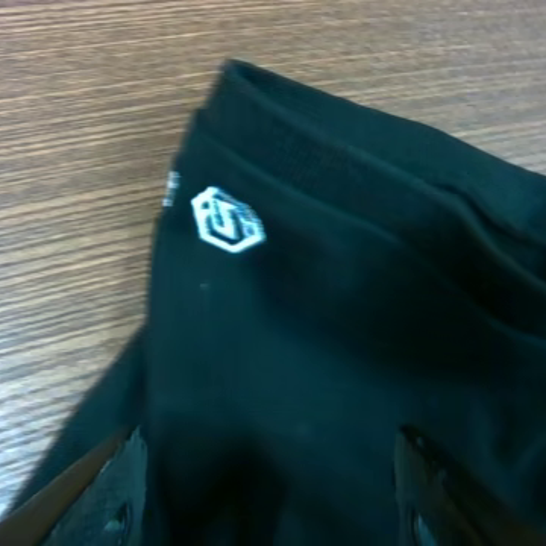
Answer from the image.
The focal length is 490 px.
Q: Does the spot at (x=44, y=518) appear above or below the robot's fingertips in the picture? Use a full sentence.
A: The spot at (x=44, y=518) appears below the robot's fingertips in the picture.
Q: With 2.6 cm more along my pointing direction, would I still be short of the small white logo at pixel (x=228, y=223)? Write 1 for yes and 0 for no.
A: 1
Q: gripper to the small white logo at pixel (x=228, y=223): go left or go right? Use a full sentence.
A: Measured against the claw, the small white logo at pixel (x=228, y=223) lies left.
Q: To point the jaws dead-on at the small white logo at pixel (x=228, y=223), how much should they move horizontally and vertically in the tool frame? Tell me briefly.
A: Shift 1.2 cm left and 2.4 cm up.
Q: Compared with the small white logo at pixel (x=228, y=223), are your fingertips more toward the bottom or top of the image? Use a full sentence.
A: The fingertips are closer to the bottom edge than the small white logo at pixel (x=228, y=223).
